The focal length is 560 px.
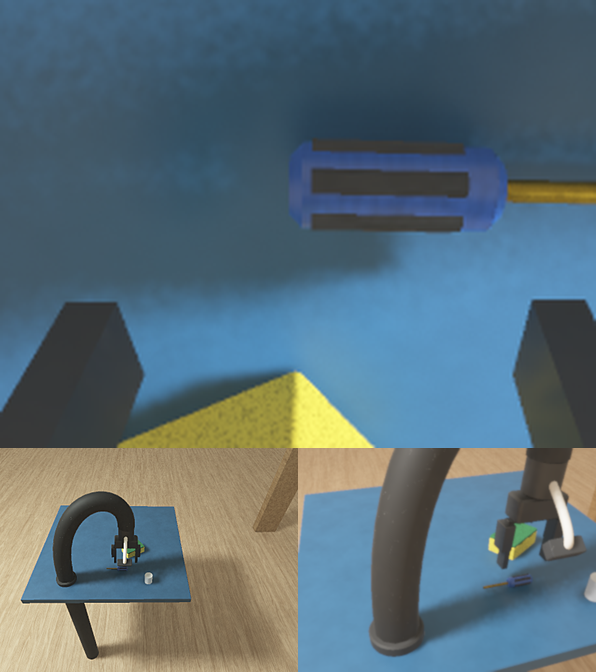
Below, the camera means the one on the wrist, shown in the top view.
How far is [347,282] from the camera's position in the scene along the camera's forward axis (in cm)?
16.3

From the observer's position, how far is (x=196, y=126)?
137 millimetres

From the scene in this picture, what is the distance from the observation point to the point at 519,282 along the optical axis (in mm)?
161

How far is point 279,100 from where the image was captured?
132 mm

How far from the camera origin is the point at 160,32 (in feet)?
0.41

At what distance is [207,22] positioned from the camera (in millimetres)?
123
